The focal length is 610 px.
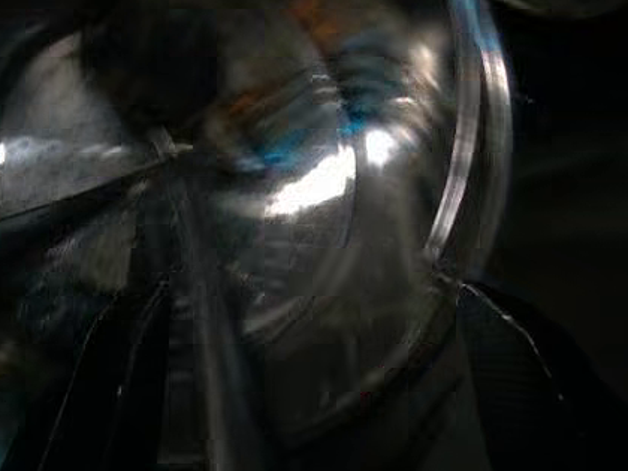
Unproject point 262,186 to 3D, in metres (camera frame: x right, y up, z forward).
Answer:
(-0.016, 0.016, 0.186)

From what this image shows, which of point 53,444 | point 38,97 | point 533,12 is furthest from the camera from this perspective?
point 533,12

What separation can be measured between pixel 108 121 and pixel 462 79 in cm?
10.0

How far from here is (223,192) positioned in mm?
181

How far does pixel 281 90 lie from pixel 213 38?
2.7 centimetres

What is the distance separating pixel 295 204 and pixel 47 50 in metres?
0.086

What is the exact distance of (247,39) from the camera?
0.189m

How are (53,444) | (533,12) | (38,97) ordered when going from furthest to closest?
1. (533,12)
2. (38,97)
3. (53,444)

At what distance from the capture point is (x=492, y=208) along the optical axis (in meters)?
0.141

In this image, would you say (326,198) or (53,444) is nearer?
(53,444)

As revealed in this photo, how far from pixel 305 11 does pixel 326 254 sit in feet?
0.254

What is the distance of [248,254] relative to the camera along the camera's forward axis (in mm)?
180

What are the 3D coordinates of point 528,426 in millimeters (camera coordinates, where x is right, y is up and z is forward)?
(30, -26, 86)

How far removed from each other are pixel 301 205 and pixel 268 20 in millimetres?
61

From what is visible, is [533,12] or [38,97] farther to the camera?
[533,12]

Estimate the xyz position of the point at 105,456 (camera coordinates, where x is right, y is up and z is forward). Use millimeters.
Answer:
(-24, -25, 67)

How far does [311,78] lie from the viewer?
0.630 ft

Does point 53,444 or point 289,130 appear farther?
point 289,130

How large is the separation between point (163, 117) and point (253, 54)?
0.119 ft

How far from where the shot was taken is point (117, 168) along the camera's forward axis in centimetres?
16.8

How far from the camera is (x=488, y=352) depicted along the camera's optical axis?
10.0cm

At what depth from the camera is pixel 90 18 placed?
0.171 meters

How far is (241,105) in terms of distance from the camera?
18.8cm
